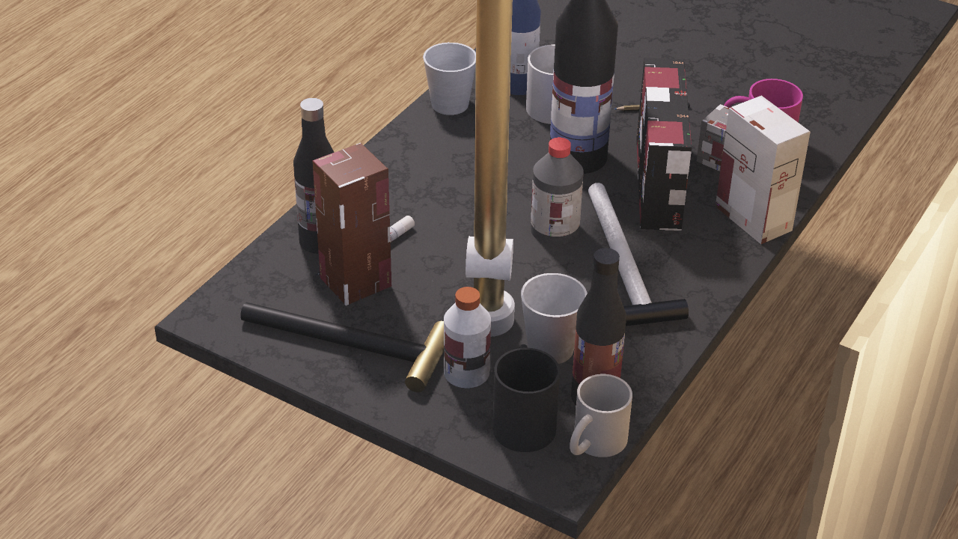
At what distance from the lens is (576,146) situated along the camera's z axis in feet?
7.681

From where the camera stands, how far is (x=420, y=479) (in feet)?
9.214

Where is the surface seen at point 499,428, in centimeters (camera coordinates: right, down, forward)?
(2.5, 19.4, 193.7)

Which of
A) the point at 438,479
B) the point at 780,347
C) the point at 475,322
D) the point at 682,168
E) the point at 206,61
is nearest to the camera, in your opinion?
the point at 475,322

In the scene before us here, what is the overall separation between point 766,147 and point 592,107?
272mm

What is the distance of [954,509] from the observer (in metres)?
2.773

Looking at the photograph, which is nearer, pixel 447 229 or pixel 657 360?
pixel 657 360

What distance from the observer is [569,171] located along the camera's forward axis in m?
2.180

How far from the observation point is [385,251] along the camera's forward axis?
2.127 metres

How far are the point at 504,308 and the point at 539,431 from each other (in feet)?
0.731

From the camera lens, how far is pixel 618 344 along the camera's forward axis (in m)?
1.930

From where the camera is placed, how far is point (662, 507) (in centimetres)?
276.6

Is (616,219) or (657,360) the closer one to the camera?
(657,360)

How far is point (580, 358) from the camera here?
6.392 feet

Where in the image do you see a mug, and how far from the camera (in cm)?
(525,410), 189.5 cm

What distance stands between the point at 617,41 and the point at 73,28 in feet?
5.840

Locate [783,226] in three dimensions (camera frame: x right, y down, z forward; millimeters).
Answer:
(433, -61, 2258)

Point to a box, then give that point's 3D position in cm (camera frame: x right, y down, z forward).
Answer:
(352, 222), at (-16.3, -6.1, 206.0)

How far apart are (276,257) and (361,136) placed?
1408mm
